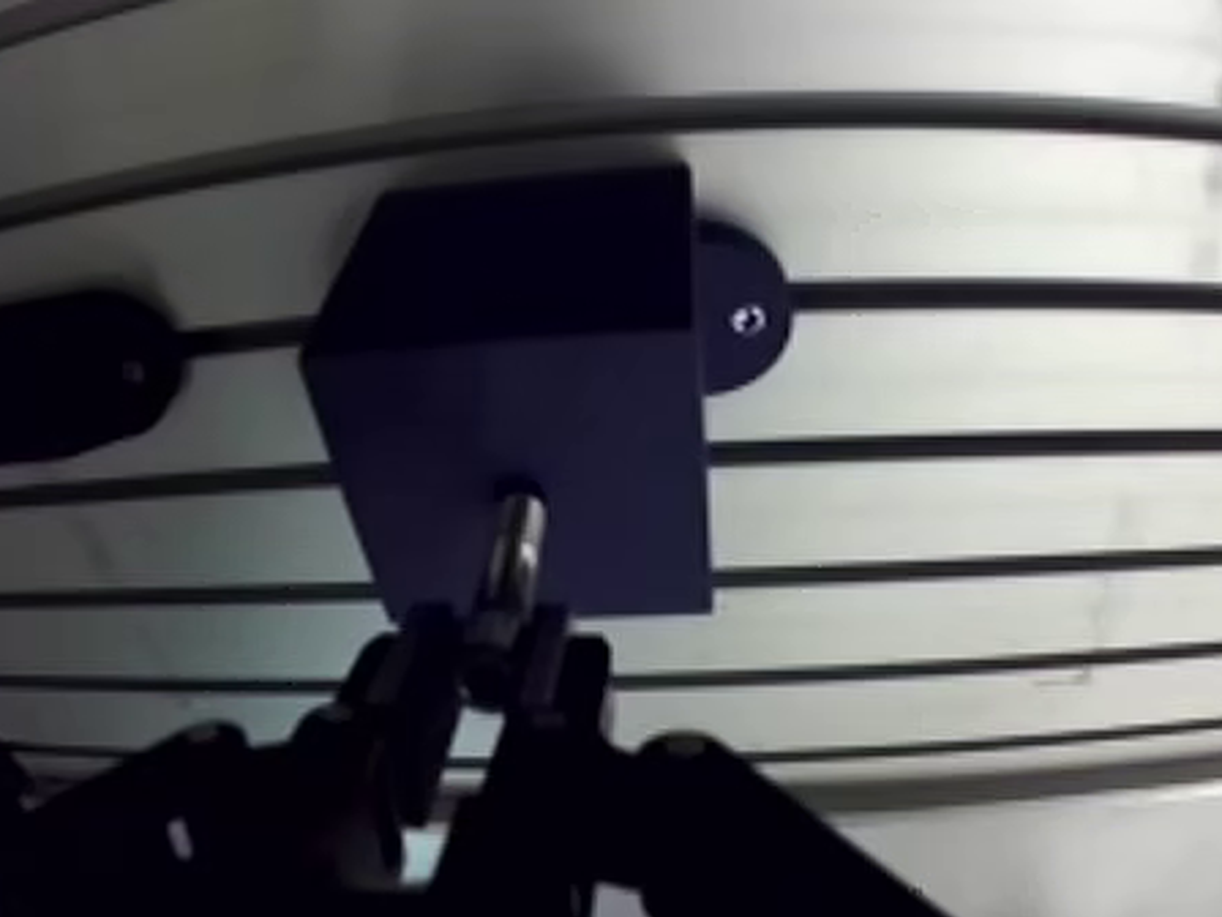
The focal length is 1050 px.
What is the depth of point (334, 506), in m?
0.304
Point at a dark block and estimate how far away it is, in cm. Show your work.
Pixel: (503, 358)
Edges: (317, 410), (701, 388)
Apparent size = √((701 − 317)² + (410 − 388)²) = 385 px
Physical size ≈ 7.3 cm
Depth = focal length × physical size ÷ apparent size = 1050 × 7.3 ÷ 385 = 19.9 cm
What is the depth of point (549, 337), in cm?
18.1
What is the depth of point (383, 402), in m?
0.190
